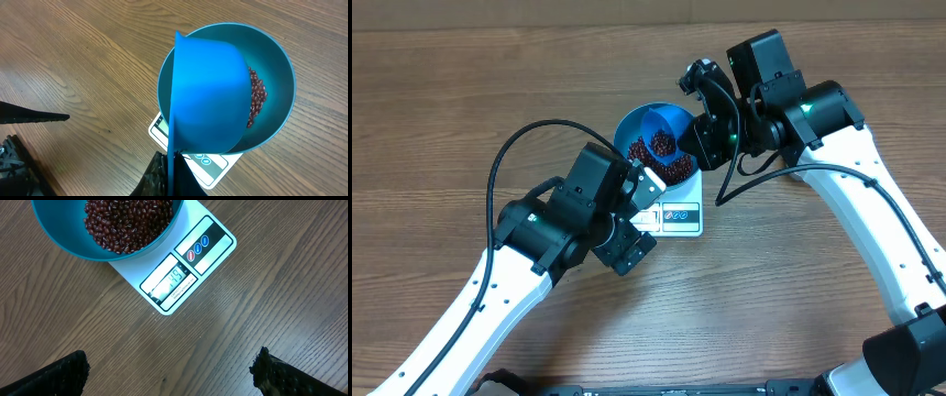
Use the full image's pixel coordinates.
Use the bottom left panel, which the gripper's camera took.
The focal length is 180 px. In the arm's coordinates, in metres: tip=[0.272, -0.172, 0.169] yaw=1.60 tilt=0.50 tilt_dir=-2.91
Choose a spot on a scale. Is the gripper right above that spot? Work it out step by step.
Scale: pixel (214, 257)
Spot straight below the gripper: (186, 324)
Gap right in the image ≈ 0.040 m
Gap up in the image ≈ 0.098 m
Image right, in the arm's axes = (cos(yaw), sin(yaw)) = (cos(1.60), sin(1.60)) = (-0.029, 1.000)
Image up, in the arm's axes = (-sin(yaw), cos(yaw)) = (-1.000, -0.029)
Move = gap right * image right + gap up * image up = 0.040 * (-0.029, 1.000) + 0.098 * (-1.000, -0.029) = (-0.099, 0.037) m
New position = tip + move = (0.272, -0.172) + (-0.099, 0.037) = (0.173, -0.135) m
Length of the move = sqrt((-0.099)^2 + 0.037^2) = 0.106 m
Lined up (within 0.02 m)? 0.106 >= 0.02, so no
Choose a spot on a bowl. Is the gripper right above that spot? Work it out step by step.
Bowl: pixel (60, 240)
Spot straight below the gripper: (186, 324)
Gap right in the image ≈ -0.133 m
Gap up in the image ≈ 0.099 m
Image right, in the arm's axes = (cos(yaw), sin(yaw)) = (cos(1.60), sin(1.60)) = (-0.029, 1.000)
Image up, in the arm's axes = (-sin(yaw), cos(yaw)) = (-1.000, -0.029)
Move = gap right * image right + gap up * image up = -0.133 * (-0.029, 1.000) + 0.099 * (-1.000, -0.029) = (-0.095, -0.136) m
New position = tip + move = (0.272, -0.172) + (-0.095, -0.136) = (0.177, -0.308) m
Length of the move = sqrt((-0.095)^2 + (-0.136)^2) = 0.166 m
Lined up (within 0.02 m)? 0.166 >= 0.02, so no
